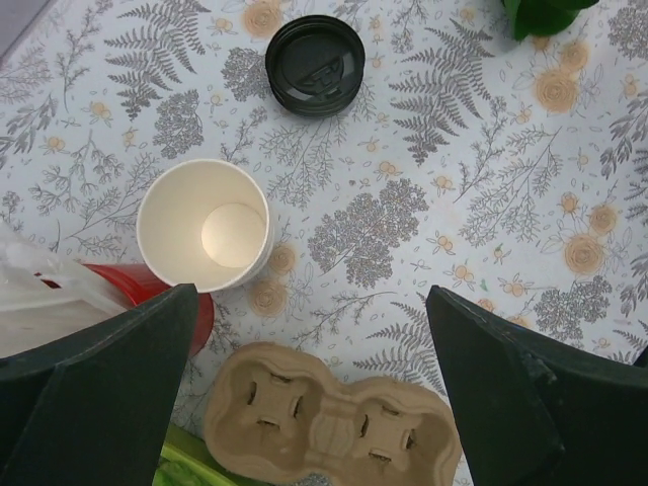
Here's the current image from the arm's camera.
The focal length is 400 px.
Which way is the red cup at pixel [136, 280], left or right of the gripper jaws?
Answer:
left
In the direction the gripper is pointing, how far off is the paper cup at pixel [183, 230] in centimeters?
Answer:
14.1 centimeters
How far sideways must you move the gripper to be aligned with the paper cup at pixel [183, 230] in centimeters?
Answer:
11.0 centimeters to the left
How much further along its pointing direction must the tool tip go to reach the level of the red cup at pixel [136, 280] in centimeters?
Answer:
7.9 centimeters
